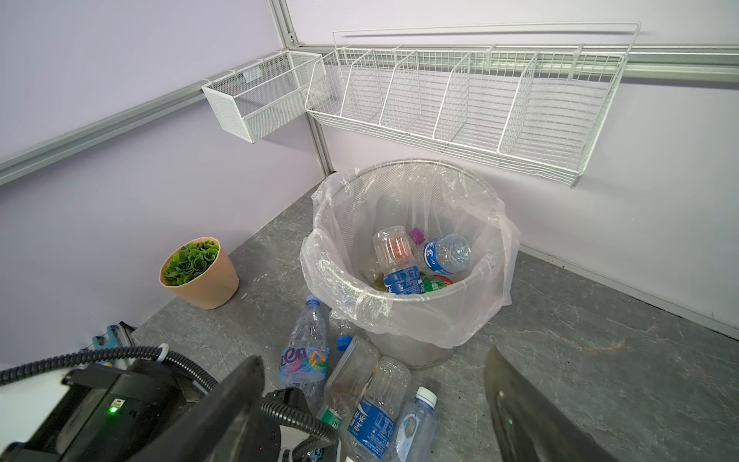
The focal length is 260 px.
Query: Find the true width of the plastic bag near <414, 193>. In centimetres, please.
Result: 25.8 cm wide.
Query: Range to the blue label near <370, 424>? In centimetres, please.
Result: It's roughly 39.2 cm from the lens.
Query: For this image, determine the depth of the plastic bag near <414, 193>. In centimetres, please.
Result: 47.9 cm, roughly.
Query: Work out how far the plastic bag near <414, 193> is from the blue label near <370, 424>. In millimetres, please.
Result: They're about 357 mm apart.
